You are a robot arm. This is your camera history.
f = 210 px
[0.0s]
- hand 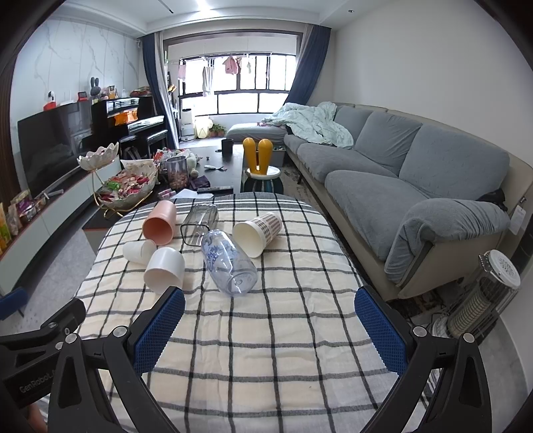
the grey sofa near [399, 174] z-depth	1.22 m
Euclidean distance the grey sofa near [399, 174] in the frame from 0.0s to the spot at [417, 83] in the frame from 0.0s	0.94 m
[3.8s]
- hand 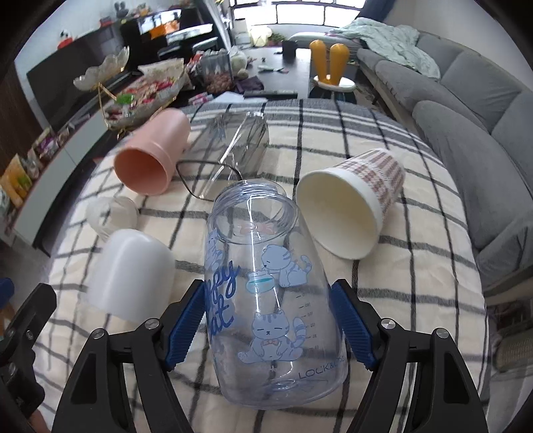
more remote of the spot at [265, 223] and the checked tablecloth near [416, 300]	the checked tablecloth near [416, 300]
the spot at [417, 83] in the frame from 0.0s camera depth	1.08 m
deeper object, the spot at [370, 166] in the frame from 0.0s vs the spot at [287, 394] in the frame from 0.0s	the spot at [370, 166] in the frame from 0.0s
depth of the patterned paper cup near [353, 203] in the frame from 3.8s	0.12 m
